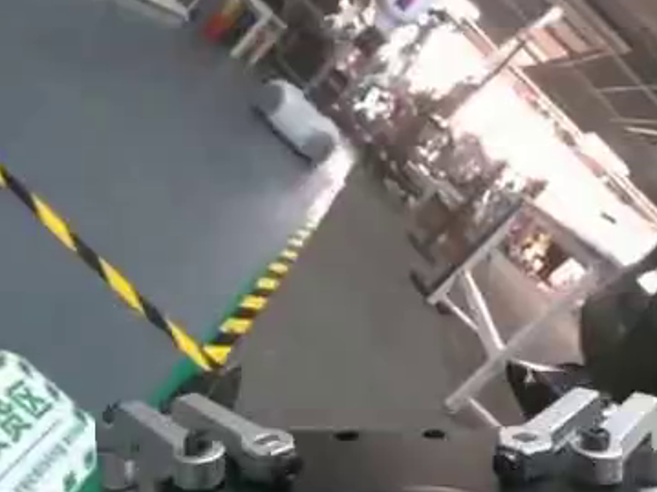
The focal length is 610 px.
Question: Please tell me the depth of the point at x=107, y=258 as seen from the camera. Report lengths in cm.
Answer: About 132.0 cm

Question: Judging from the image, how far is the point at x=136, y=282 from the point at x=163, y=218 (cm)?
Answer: About 40.9 cm

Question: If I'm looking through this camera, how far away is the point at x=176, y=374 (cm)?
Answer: About 118.6 cm

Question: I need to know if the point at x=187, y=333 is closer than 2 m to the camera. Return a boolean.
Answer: True

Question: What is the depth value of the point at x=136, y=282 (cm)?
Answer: About 133.0 cm

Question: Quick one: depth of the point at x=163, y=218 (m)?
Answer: About 1.707 m

